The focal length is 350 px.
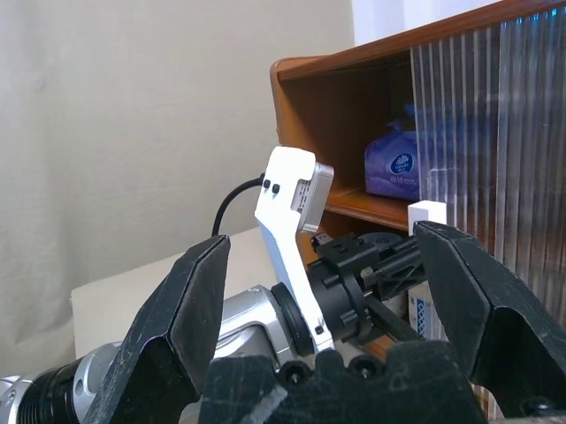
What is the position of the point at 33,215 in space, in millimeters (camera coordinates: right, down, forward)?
(-439, 5, 614)

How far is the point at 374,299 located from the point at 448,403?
16.2cm

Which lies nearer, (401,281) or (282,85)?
(401,281)

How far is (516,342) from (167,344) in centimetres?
6.7

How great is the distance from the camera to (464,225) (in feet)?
0.79

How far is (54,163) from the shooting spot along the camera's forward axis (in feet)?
2.02

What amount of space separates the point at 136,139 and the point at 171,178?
0.10 m

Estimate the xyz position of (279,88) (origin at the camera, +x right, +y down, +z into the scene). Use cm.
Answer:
(0.1, -13.5, 37.7)

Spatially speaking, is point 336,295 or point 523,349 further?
point 336,295

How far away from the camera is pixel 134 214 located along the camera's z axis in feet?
2.31

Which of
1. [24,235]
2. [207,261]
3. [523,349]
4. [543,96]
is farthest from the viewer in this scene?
[24,235]

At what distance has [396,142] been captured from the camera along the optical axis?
370 mm

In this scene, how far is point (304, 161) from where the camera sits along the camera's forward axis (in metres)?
0.19

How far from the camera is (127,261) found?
0.73 meters

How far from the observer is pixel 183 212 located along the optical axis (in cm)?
76.5

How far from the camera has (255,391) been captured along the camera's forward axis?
0.06 m

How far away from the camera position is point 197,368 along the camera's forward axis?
7.6 centimetres

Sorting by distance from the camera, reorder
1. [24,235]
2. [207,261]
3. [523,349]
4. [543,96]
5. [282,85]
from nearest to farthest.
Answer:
[523,349] < [207,261] < [543,96] < [282,85] < [24,235]

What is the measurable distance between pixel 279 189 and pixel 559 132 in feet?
0.52

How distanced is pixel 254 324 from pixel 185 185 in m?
0.59

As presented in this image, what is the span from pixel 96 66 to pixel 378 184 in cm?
53.7

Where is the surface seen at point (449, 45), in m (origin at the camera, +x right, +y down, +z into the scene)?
(0.113, -0.111, 0.228)

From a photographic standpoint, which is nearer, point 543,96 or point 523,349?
point 523,349
